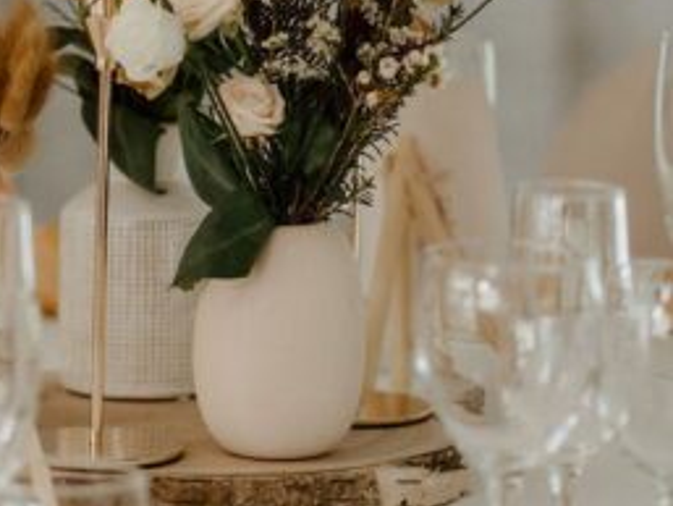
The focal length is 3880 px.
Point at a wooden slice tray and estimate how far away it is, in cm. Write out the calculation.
Location: (281, 486)
Edges: (45, 444), (464, 491)
Span in the image = √((464 - 45)² + (491 - 444)²) = 422 px
Actual span ≈ 21.4 cm
Depth = focal length × actual span / span in the image = 3880 × 21.4 / 422 = 196.8 cm
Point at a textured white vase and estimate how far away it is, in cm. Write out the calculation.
Location: (132, 284)
Edges: (121, 397), (168, 129)
Span in the image = √((168 - 121)² + (397 - 129)²) = 272 px
Actual span ≈ 14.9 cm
Depth = focal length × actual span / span in the image = 3880 × 14.9 / 272 = 212.5 cm
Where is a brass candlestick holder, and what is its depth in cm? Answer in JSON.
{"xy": [98, 431], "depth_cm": 196.2}
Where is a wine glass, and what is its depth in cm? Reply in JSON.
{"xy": [598, 405], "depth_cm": 168.5}
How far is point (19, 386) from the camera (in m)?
1.619
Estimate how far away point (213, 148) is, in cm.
201.7
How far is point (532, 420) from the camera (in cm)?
168.2
